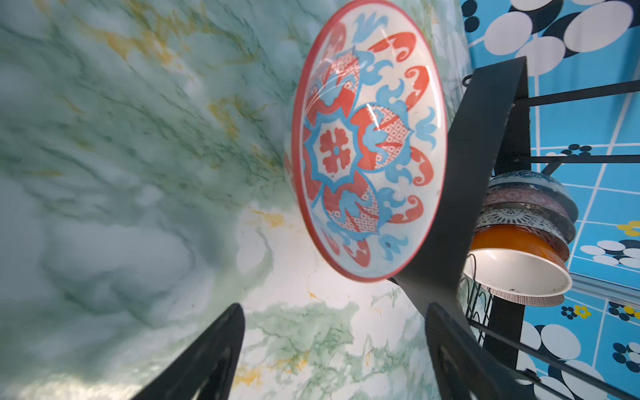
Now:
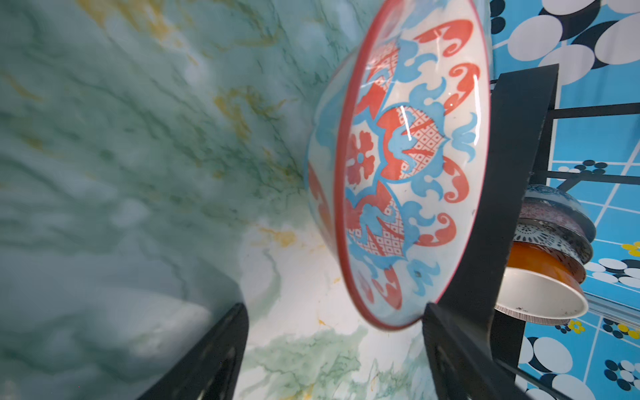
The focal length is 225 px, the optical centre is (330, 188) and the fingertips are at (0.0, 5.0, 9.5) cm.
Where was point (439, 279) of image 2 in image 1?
[407, 248]
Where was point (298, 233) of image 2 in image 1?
[286, 215]
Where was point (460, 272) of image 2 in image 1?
[427, 243]
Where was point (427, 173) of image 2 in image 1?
[398, 162]
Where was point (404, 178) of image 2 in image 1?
[378, 168]
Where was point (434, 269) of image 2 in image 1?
[403, 241]
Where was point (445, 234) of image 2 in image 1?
[414, 212]
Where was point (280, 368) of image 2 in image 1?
[277, 332]
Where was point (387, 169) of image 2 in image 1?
[363, 160]
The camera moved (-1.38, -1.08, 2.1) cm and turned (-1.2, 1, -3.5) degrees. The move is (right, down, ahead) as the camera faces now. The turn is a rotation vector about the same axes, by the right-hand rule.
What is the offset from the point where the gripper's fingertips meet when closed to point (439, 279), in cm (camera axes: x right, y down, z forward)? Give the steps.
Same point in image 1: (407, 248)
Lens distortion: small
Without the rotation = (407, 248) rotated by (1.2, -1, 3.5) degrees = (399, 247)
Shift in x = 399 - 439 = -40 px
Pixels from centre = 399 - 330 = 69 px
Depth = (focal length * move right - pixels from centre * move ahead) / shift = (225 * (-1.38) - 69 * 2.1) / (-40) = (-310.5 - 144.9) / (-40) = -455.4 / (-40) = 11.4 cm
Right of the camera: about 5.5 cm
Down from the camera: about 4.3 cm
From the fingertips = (right, down, depth) - fingertips = (5.5, 4.3, 11.4) - (0.0, 5.0, 9.5) = (5.5, -0.7, 1.9) cm
Between the fingers? no
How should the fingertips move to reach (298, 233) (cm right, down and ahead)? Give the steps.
Same point in image 1: (286, 215)
Lens distortion: small
Without the rotation = (286, 215) rotated by (1.2, -1, 3.5) degrees = (281, 207)
Shift in y = 207 - 233 = -26 px
Pixels from centre = 207 - 188 = 19 px
Depth = (focal length * move down - pixels from centre * move ahead) / shift = (225 * (-1.08) - 19 * 2.1) / (-26) = (-243 - 39.9) / (-26) = -282.9 / (-26) = 10.9 cm
Right of the camera: about -1.5 cm
Down from the camera: about 2.0 cm
From the fingertips = (right, down, depth) - fingertips = (-1.5, 2.0, 10.9) - (0.0, 5.0, 9.5) = (-1.5, -3.0, 1.4) cm
Between the fingers? no
